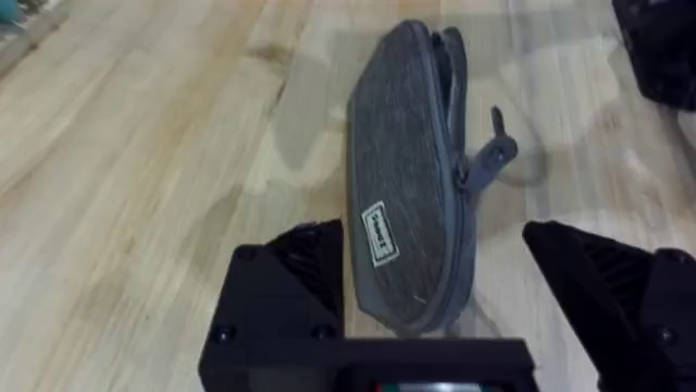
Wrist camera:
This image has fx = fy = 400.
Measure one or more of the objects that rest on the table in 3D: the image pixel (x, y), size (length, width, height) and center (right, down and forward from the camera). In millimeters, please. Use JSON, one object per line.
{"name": "gray pencil case", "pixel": [414, 188], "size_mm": [206, 65, 113], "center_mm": [40, -23, 264]}

